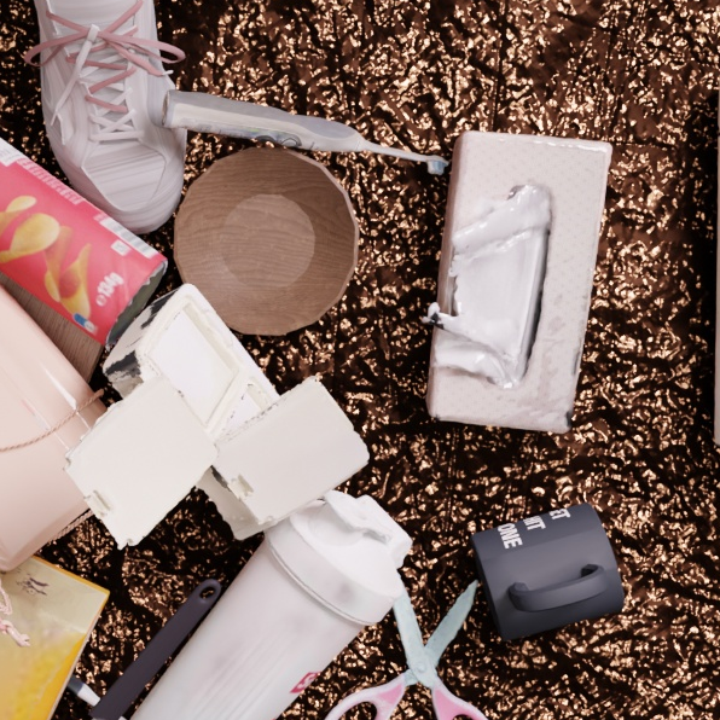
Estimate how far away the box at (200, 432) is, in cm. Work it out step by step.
Edges: (115, 542), (319, 382)
Real span across the line of sight: about 14.7 cm
Span in pixels = sqrt((319 - 115)^2 + (542 - 382)^2) = 259 px
Focal length: about 1110 px
Depth = focal length * real span / span in pixels = 1110 * 14.7 / 259 = 63.0 cm
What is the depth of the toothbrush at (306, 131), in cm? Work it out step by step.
Edges: (163, 111), (449, 162)
Real span across the line of sight: about 17.8 cm
Span in pixels = sqrt((449 - 163)^2 + (162 - 111)^2) = 291 px
Depth = focal length * real span / span in pixels = 1110 * 17.8 / 291 = 67.9 cm
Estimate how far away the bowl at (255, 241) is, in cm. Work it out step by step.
Edges: (266, 147), (266, 335)
Real span across the line of sight: about 12.0 cm
Span in pixels = 335 - 147 = 188 px
Depth = focal length * real span / span in pixels = 1110 * 12.0 / 188 = 70.9 cm
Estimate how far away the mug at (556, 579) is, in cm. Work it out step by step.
Edges: (484, 590), (613, 554)
Real span across the line of sight: about 8.4 cm
Span in pixels = sqrt((613 - 484)^2 + (590 - 554)^2) = 134 px
Depth = focal length * real span / span in pixels = 1110 * 8.4 / 134 = 69.6 cm
